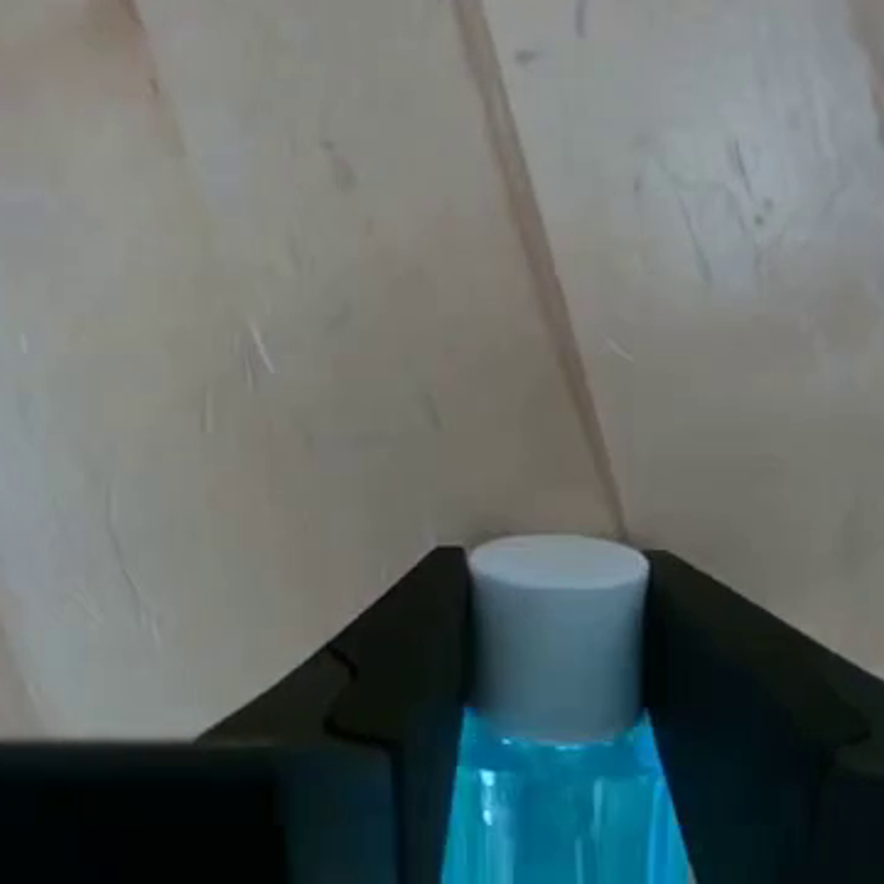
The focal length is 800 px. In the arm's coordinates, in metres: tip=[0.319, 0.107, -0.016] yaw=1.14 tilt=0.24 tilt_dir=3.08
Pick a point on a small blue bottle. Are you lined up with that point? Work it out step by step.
Small blue bottle: pixel (561, 814)
Where the gripper would land: (554, 579)
Error right in the picture ≈ 0.001 m
Error up in the picture ≈ -0.026 m
Picture right, in the arm's axes = (cos(yaw), sin(yaw)) = (cos(1.14), sin(1.14)) = (0.418, 0.909)
Picture up, in the arm's axes = (-sin(yaw), cos(yaw)) = (-0.909, 0.418)
Move = error right · picture right + error up · picture up = 0.001 · (0.418, 0.909) + (-0.026) · (-0.909, 0.418) = (0.024, -0.010) m
Target = tip + move = (0.319, 0.107) + (0.024, -0.010) = (0.343, 0.097) m
Length of the move = √(0.024² + (-0.010)²) = 0.026 m
Lined up (within 0.02 m)? 0.026 ≥ 0.02, so no
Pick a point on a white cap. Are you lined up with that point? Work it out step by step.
White cap: pixel (561, 585)
Where the gripper would land: (554, 579)
Error right in the picture ≈ 0.000 m
Error up in the picture ≈ 0.004 m
Picture right, in the arm's axes = (cos(yaw), sin(yaw)) = (cos(1.14), sin(1.14)) = (0.418, 0.909)
Picture up, in the arm's axes = (-sin(yaw), cos(yaw)) = (-0.909, 0.418)
Move = error right · picture right + error up · picture up = 0.000 · (0.418, 0.909) + 0.004 · (-0.909, 0.418) = (-0.004, 0.002) m
Target = tip + move = (0.319, 0.107) + (-0.004, 0.002) = (0.315, 0.109) m
Length of the move = √((-0.004)² + 0.002²) = 0.004 m
Lined up (within 0.02 m)? 0.004 < 0.02, so yes
